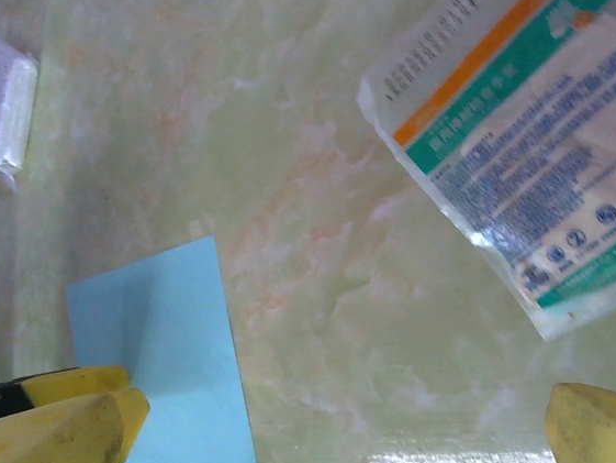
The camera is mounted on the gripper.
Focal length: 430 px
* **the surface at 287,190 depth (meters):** 0.215
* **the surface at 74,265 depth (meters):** 0.355
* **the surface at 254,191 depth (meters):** 0.229
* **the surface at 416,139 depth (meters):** 0.167
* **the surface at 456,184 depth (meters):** 0.159
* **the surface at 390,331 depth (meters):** 0.182
